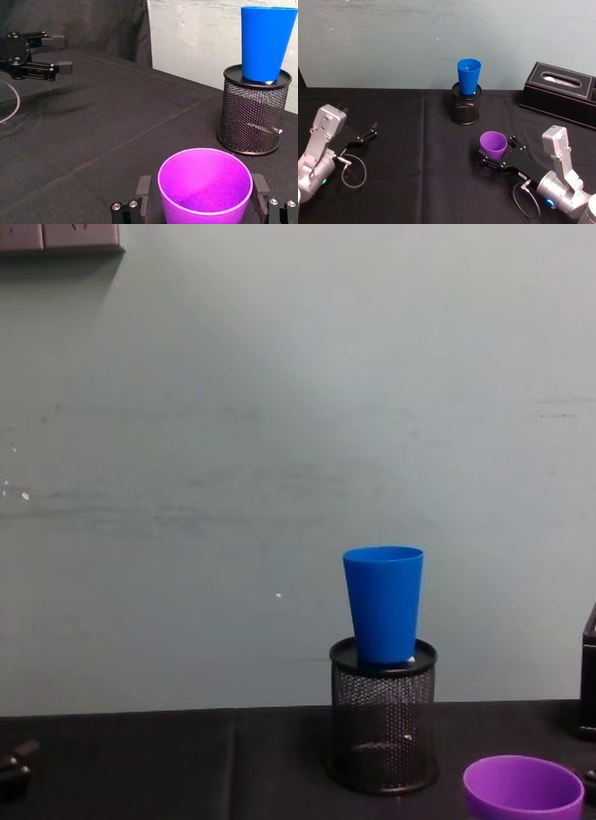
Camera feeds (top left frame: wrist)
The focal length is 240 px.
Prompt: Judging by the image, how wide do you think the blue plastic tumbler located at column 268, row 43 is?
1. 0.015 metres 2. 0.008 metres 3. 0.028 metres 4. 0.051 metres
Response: 4

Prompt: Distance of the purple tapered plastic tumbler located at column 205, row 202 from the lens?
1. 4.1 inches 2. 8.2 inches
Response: 2

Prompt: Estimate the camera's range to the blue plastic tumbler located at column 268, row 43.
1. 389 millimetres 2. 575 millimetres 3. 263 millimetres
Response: 3

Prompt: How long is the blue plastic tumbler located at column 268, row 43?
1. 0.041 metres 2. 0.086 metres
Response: 2

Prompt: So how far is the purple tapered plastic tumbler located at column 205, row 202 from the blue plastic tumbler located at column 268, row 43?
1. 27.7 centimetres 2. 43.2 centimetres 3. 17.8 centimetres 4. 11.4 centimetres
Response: 3

